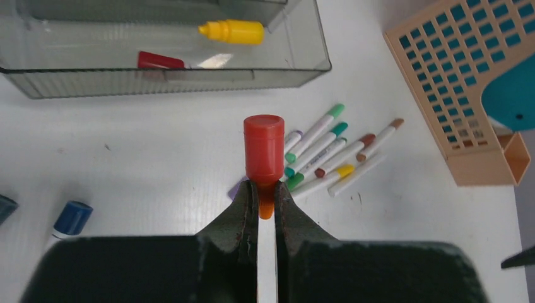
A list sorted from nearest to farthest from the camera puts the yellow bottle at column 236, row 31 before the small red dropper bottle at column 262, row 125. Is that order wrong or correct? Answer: wrong
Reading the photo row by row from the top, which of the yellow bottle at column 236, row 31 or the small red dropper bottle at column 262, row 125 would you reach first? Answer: the yellow bottle
